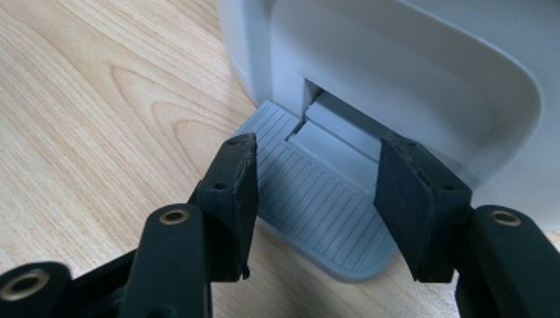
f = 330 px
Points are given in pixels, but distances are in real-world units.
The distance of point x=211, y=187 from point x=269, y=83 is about 0.049m.
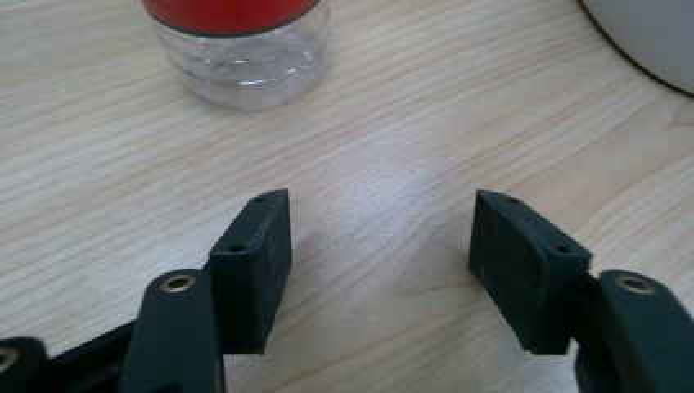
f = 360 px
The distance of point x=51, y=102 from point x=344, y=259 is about 0.133m.
